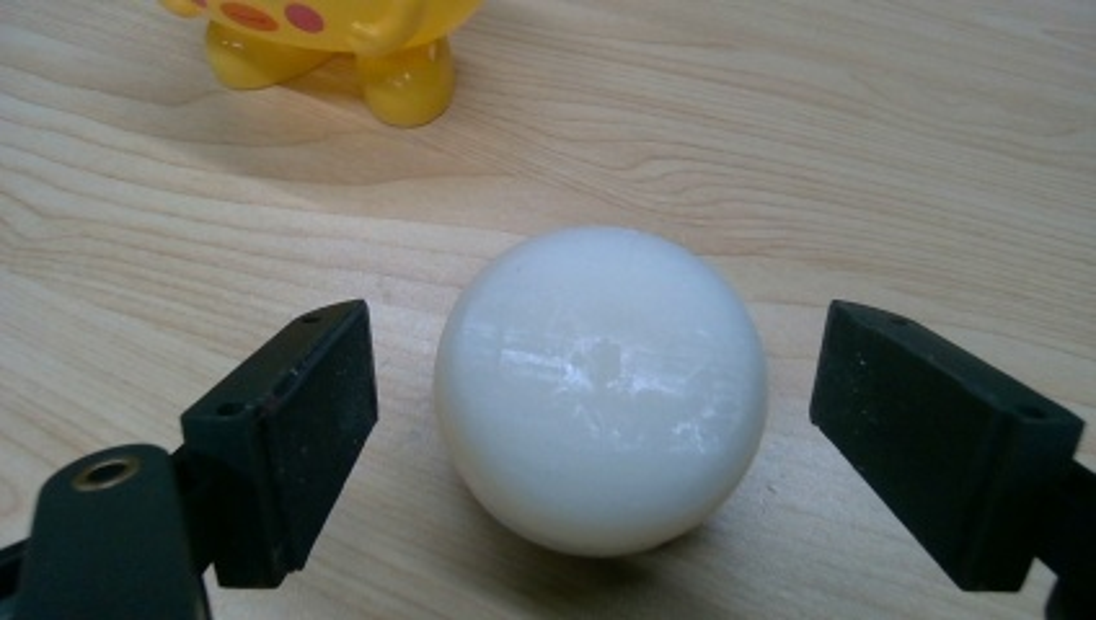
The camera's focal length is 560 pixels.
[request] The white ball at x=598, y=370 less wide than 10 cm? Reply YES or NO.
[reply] YES
